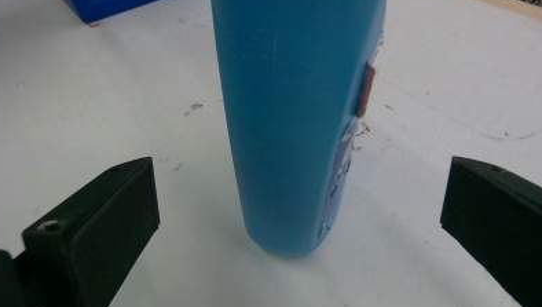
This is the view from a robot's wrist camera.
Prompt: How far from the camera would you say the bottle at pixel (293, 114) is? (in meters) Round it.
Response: Approximately 0.09 m

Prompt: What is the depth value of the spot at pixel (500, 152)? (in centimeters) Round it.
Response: Approximately 20 cm

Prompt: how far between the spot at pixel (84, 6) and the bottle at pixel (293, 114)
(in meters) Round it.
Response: Approximately 0.34 m

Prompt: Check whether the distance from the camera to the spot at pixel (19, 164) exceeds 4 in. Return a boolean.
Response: True

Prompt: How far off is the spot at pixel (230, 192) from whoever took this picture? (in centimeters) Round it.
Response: Approximately 19 cm

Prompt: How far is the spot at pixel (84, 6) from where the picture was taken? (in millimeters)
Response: Approximately 311 mm

